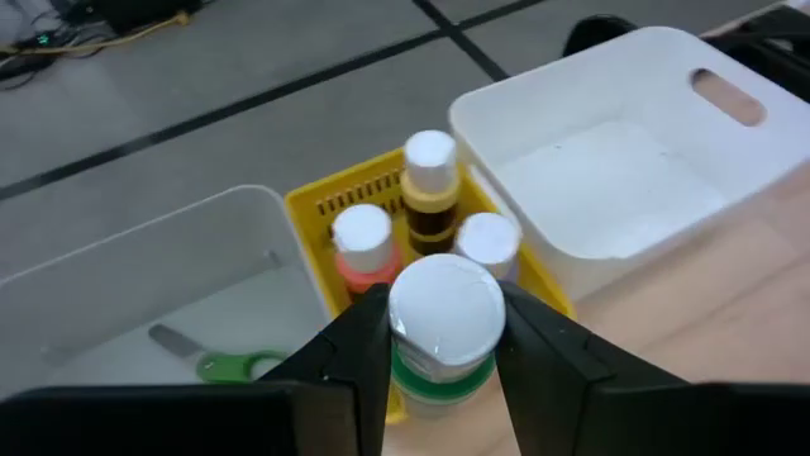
Question: Please work out how wide the white cap at [361, 226] is. Tell me briefly.
Answer: 0.027 meters

Question: which is deeper the yellow basket or the white cap at [361, 226]
Answer in a sentence.
Answer: I'd go with the yellow basket.

